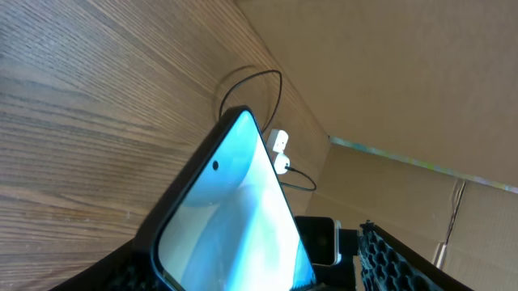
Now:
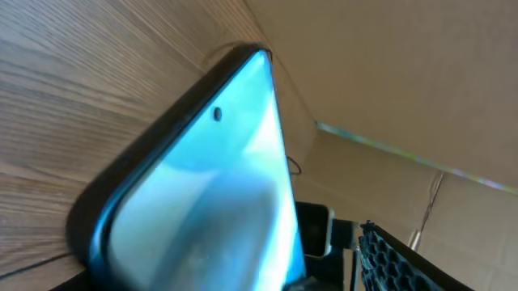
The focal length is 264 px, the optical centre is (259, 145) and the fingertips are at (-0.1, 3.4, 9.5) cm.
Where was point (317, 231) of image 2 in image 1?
[325, 242]
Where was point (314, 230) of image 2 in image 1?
[322, 241]
